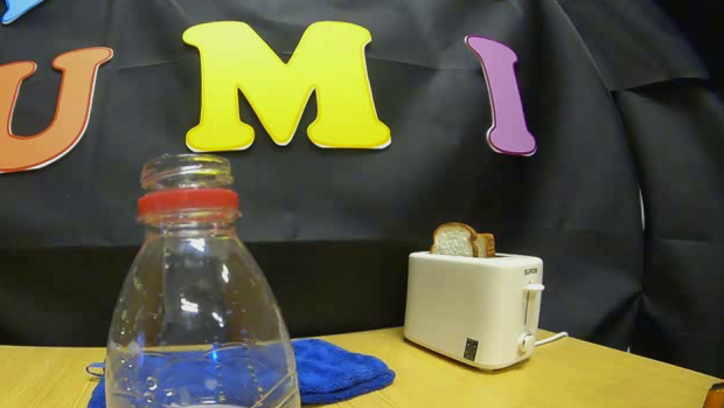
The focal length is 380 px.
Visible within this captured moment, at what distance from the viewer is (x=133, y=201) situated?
18.12 inches

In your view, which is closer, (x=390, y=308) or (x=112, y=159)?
(x=112, y=159)

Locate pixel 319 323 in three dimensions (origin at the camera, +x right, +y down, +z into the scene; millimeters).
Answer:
(-61, 212, 556)

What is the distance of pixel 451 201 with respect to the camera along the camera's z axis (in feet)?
2.10

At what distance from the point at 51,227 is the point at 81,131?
0.18 m

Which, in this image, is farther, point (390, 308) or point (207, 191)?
point (390, 308)

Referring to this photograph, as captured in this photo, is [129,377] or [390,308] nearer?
[129,377]

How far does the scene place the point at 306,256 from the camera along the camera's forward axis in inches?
21.35

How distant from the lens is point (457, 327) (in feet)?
1.48

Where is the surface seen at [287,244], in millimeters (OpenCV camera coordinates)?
(-108, 68, 531)

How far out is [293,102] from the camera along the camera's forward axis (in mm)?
576

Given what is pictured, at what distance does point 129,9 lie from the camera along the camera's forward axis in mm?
532

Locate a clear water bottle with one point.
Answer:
(200, 394)

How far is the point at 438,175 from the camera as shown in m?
0.64

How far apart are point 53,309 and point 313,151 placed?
0.49 meters

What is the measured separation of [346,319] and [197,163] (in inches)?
20.63

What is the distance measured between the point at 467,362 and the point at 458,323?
0.194ft

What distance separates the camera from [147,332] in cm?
7.8
